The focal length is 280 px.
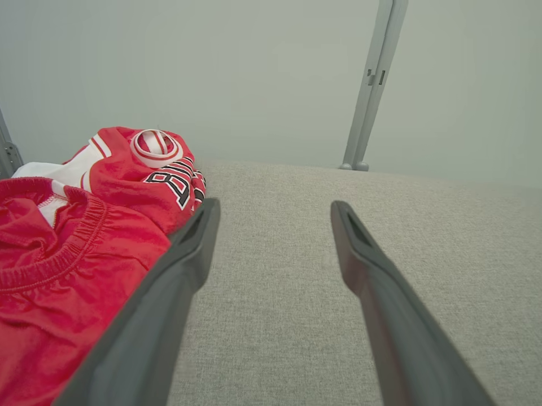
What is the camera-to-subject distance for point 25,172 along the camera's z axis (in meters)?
0.27

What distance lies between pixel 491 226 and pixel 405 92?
18.40 inches

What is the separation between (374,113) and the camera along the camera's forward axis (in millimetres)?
715

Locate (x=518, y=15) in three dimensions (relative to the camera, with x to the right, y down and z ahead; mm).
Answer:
(577, -437, 598)

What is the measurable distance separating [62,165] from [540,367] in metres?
0.47

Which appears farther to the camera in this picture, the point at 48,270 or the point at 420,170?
the point at 420,170

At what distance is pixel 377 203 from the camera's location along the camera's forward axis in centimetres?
37.2

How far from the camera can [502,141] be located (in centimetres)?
77.5

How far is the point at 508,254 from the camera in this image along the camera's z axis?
30.7 centimetres

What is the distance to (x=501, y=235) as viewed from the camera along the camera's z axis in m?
0.34

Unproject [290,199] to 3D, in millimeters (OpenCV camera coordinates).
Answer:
(26, -5, 361)

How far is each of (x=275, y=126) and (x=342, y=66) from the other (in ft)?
0.70

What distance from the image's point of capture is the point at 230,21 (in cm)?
58.4

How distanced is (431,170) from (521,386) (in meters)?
0.73

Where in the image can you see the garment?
(47, 248)

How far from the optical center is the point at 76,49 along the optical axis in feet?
1.96

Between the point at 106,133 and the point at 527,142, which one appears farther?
the point at 527,142

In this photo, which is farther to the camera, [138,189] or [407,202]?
[407,202]
